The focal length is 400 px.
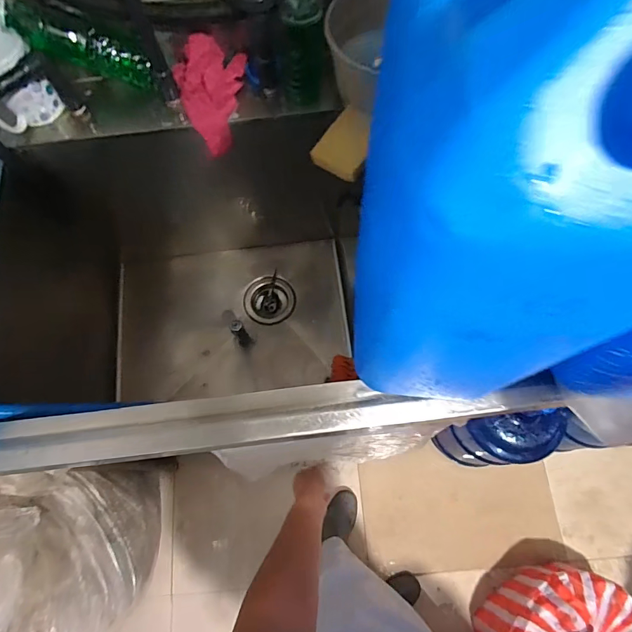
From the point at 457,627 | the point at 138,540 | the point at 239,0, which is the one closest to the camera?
the point at 239,0

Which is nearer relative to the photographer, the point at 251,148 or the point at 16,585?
the point at 16,585

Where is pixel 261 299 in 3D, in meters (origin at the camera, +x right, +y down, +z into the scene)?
(-0.128, -0.032, 0.940)

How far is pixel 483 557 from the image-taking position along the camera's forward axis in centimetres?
115.4

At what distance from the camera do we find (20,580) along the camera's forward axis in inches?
23.18

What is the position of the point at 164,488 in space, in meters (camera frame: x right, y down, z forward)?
(-0.482, 0.555, 1.216)

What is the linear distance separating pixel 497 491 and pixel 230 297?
1.011 m

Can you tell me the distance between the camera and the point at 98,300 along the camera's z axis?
2.651ft

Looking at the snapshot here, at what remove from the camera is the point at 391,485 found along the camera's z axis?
1.214m

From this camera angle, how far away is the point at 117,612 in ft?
2.467

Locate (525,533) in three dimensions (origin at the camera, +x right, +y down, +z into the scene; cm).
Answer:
(65.0, 67.9, 116.4)

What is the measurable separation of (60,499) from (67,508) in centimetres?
2.6

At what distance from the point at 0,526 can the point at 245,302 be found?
0.592m

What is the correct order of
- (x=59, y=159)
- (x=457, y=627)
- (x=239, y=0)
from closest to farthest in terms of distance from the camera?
(x=239, y=0)
(x=59, y=159)
(x=457, y=627)

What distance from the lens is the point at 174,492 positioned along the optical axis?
1231mm

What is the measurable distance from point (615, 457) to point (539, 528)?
0.312 m

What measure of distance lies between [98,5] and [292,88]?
27.9 centimetres

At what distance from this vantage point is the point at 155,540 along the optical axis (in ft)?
3.225

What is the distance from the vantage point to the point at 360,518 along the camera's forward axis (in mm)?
1192

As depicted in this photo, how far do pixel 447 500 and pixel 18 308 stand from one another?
1.204 meters

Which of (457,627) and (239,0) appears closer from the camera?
(239,0)

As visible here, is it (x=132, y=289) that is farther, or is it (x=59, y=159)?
(x=132, y=289)

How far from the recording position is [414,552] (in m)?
1.155
